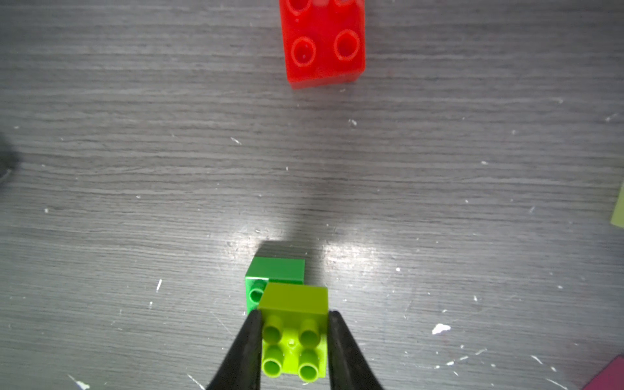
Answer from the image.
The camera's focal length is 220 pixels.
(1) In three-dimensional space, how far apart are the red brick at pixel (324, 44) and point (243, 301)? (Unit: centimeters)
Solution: Approx. 14.1 cm.
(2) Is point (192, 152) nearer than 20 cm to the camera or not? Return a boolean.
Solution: True
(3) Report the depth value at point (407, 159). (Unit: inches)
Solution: Approx. 4.4 in.
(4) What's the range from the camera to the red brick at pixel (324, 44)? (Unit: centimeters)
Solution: Approx. 8.4 cm.
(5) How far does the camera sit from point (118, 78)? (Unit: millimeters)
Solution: Approx. 112 mm.
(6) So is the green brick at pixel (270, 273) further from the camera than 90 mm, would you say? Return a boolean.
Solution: True
